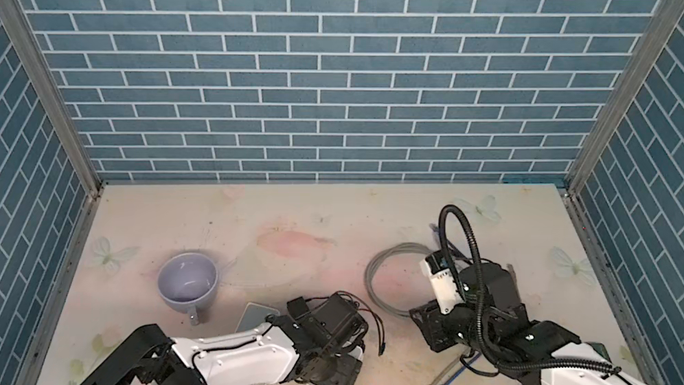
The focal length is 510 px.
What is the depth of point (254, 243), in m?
1.127
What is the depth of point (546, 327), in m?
0.630
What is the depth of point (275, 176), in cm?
127.4
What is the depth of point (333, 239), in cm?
113.7
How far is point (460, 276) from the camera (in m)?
0.684
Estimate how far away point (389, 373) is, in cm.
93.4
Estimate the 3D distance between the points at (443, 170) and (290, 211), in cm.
39.6
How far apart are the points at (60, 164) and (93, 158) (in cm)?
9.3
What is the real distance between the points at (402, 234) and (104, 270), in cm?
65.6
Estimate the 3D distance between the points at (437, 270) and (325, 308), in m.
0.178
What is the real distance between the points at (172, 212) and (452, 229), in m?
0.652
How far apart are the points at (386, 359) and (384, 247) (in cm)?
27.4
